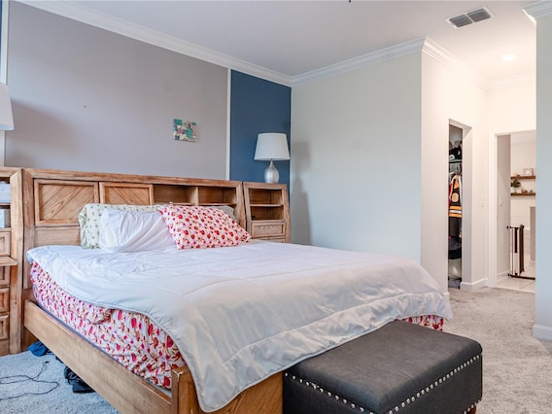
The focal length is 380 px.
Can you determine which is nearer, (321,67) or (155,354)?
(155,354)

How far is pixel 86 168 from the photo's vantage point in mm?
3133

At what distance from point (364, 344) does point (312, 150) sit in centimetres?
321

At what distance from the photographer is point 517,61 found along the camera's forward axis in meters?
4.02

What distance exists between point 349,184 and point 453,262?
6.64 ft

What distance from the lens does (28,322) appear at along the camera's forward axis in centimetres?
246

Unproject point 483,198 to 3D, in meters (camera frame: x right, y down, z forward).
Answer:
(2.62, -0.10, 4.79)

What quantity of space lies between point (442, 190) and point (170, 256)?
292cm

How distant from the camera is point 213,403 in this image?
4.00ft

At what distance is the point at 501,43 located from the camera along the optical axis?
3.59 m

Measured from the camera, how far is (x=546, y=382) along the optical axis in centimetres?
215

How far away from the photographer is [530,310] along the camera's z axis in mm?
3659

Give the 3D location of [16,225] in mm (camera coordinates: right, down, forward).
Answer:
(-1746, 127, 2572)

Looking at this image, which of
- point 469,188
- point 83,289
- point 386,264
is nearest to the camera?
point 83,289

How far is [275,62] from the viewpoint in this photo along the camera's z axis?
165 inches

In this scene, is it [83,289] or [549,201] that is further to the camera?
[549,201]

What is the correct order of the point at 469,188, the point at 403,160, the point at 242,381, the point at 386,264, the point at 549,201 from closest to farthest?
1. the point at 242,381
2. the point at 386,264
3. the point at 549,201
4. the point at 403,160
5. the point at 469,188

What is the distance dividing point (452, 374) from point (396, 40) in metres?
3.09

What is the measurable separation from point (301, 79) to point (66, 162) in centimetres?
282

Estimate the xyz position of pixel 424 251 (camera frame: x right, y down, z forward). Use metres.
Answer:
(1.43, 0.43, 3.65)

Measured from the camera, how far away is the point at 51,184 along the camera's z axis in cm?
282

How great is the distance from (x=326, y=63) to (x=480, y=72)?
1.81m

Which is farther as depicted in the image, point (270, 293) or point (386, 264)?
point (386, 264)
